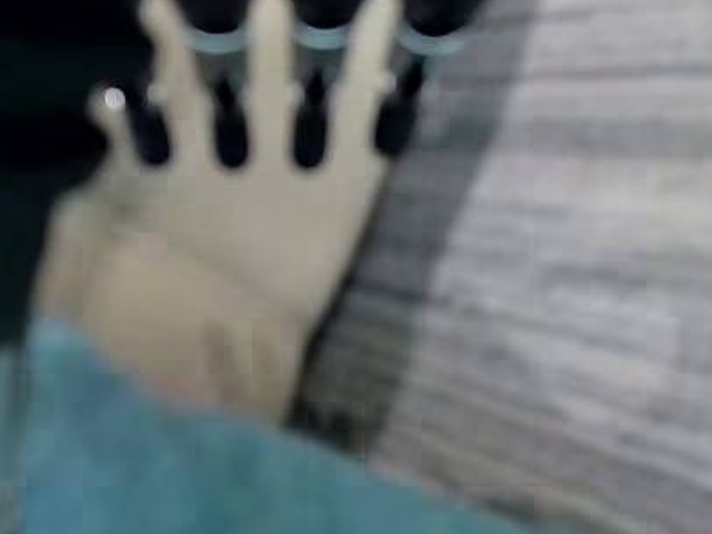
How much is the distance from point x=23, y=328 to point x=25, y=256 (cm)? Reply in plain English.
=> Somewhere around 1.5cm.
How much is the distance from point x=25, y=298 to point x=18, y=399 (cm)? Reply in plain English.
=> Somewhere around 2.1cm.
How much is the distance from point x=423, y=529 to point x=25, y=60 (cm)? Reply in plain English.
=> Somewhere around 13.5cm.
Estimate the distance from the camera to point x=23, y=328. (Unit: cm) Reply in plain English.
=> Somewhere near 9.3cm.
Are the camera and point x=46, y=48 separated by more than 4cm?
=> Yes
If I'm looking through this camera, how far away is point x=25, y=256 (cm)? Reply in plain English.
=> About 8.6cm from the camera.
Need depth of point x=25, y=60 from the camera. (Unit: cm) Reply in plain English.
=> 5.6cm.
